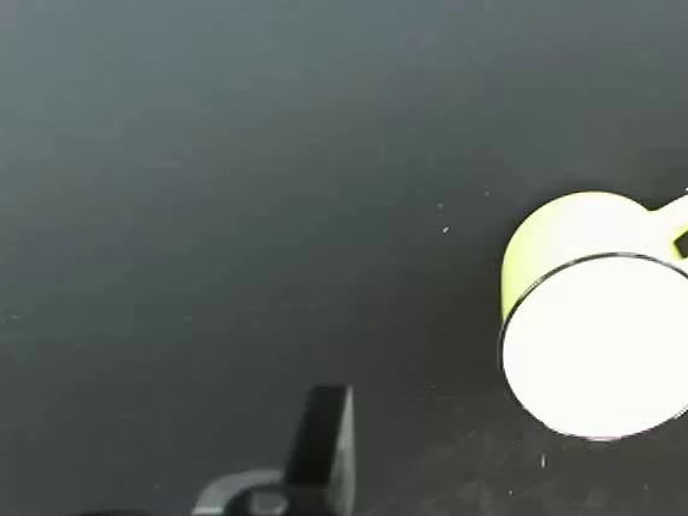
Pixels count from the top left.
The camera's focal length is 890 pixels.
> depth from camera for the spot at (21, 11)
42.5 cm
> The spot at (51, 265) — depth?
48.4 cm
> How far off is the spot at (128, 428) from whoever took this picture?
52.8 cm
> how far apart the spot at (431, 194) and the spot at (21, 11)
20.3 cm
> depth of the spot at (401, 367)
49.2 cm
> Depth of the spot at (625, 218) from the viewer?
39.8 cm
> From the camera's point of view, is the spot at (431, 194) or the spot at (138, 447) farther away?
the spot at (138, 447)
